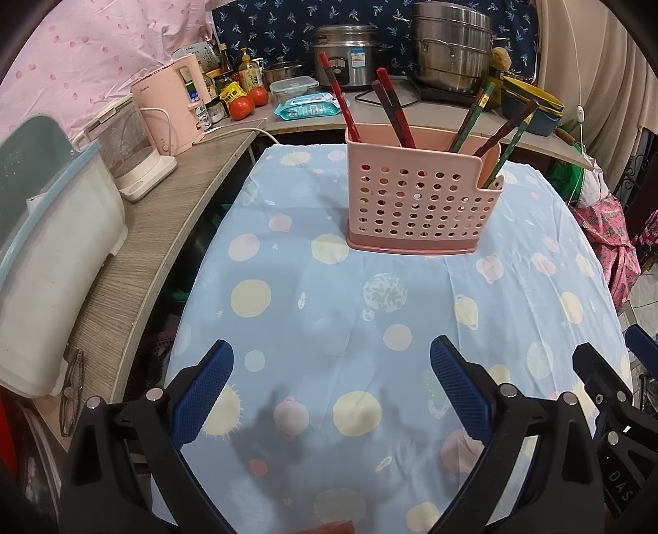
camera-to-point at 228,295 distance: 30.1 cm
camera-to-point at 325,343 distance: 25.8 cm
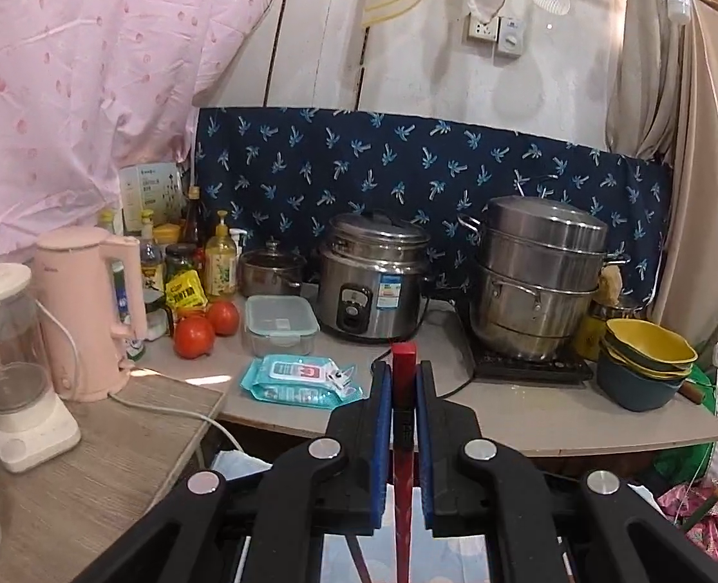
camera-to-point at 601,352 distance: 76.9 cm
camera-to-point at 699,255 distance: 84.5 cm
